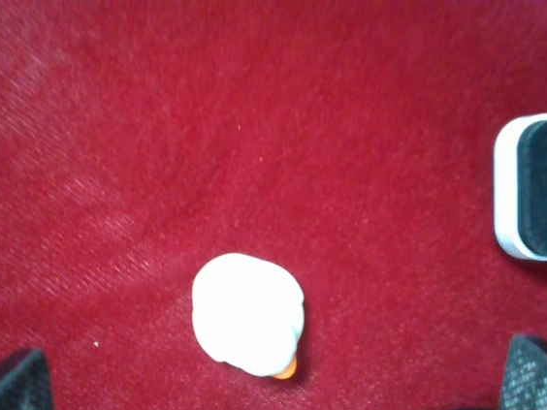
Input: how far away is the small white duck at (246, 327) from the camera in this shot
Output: approximately 0.222 meters
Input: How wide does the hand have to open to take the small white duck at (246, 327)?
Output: approximately 0.046 meters
